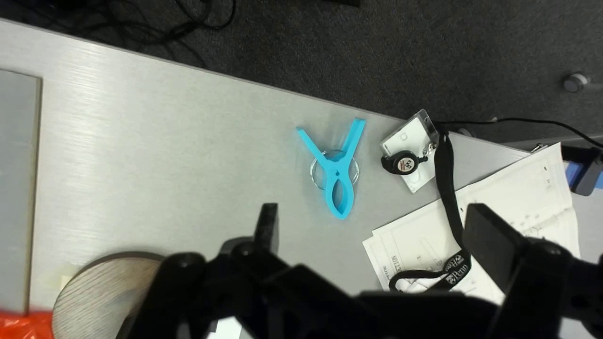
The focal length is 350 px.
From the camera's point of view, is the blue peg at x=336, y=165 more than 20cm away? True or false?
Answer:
true
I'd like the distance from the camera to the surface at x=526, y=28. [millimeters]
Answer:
about 1152mm
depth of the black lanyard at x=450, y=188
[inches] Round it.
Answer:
about 17in
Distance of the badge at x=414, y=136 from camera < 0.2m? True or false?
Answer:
false
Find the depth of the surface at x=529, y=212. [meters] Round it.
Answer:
about 0.48m
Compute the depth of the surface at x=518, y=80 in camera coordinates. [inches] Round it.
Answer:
about 47in
